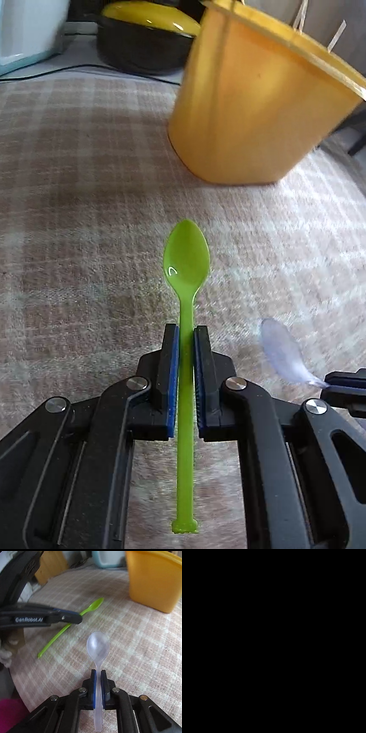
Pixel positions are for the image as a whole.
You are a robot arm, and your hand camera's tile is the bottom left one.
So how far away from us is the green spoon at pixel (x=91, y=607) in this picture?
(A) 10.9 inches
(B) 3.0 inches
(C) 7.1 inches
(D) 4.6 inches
C
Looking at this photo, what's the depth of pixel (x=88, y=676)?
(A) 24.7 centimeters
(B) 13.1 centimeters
B
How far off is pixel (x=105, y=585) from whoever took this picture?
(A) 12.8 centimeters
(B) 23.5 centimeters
B
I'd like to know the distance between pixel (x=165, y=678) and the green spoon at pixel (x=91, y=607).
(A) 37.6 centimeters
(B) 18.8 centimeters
B
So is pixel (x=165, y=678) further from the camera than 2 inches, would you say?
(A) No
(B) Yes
B
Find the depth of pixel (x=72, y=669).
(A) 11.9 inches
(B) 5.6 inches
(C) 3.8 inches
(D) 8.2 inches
B
